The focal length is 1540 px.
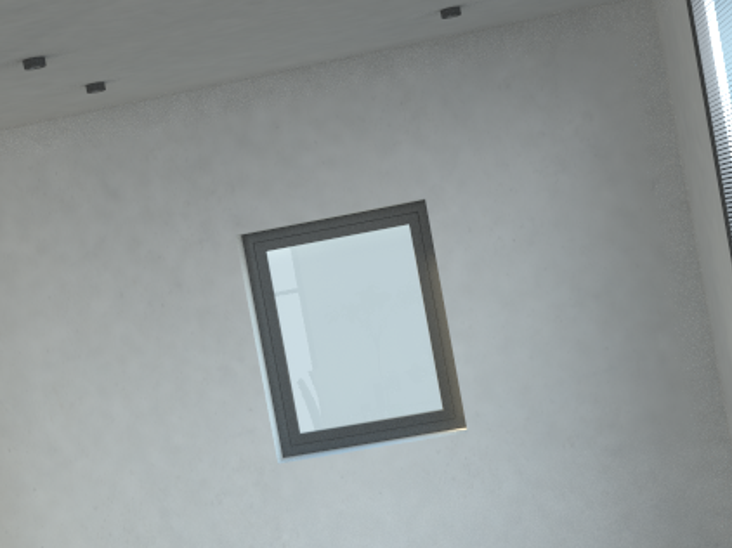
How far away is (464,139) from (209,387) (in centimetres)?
166

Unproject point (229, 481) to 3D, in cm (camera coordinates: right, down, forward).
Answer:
(-65, 99, 726)

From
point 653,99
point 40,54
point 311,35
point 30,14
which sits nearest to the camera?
point 30,14

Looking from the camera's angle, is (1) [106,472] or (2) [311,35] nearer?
(2) [311,35]

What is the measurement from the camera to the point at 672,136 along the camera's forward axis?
709 cm

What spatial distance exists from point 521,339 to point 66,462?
2.24m

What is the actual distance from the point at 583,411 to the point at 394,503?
0.97 m

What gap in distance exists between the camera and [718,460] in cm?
712

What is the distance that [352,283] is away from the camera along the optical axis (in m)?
7.41

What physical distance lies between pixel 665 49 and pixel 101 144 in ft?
8.53

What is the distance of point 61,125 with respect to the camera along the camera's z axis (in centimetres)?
726

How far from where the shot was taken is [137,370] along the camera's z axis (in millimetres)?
7272

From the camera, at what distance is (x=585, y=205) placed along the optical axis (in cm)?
712

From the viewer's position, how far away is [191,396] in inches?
286

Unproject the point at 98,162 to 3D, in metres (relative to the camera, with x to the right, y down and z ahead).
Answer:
(-1.27, -0.53, 7.26)

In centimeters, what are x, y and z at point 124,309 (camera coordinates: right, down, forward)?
(-115, 17, 727)

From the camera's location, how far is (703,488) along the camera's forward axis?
7122mm

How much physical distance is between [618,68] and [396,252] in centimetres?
131

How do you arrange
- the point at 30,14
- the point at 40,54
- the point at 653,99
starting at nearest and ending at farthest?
the point at 30,14 → the point at 40,54 → the point at 653,99

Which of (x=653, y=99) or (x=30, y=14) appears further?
(x=653, y=99)

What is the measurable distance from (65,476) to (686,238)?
3.10 meters

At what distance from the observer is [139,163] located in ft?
23.8
